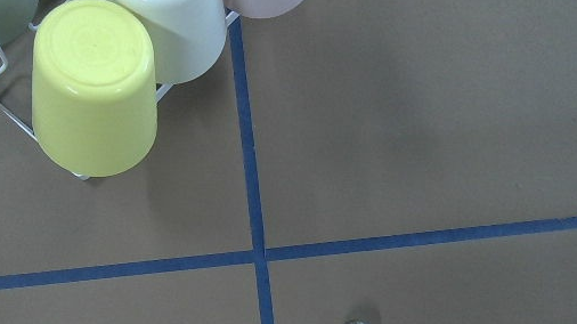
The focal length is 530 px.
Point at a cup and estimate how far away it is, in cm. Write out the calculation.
Position in the image: (94, 87)
Endpoints: (32, 87), (154, 87)
Size in the image = 154 - 32 = 122 px
Actual size ~ 6.1 cm
Depth = focal length * actual size / size in the image = 530 * 6.1 / 122 = 26.5 cm
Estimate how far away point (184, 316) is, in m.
0.400
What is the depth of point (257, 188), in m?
0.409
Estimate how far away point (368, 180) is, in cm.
41.0
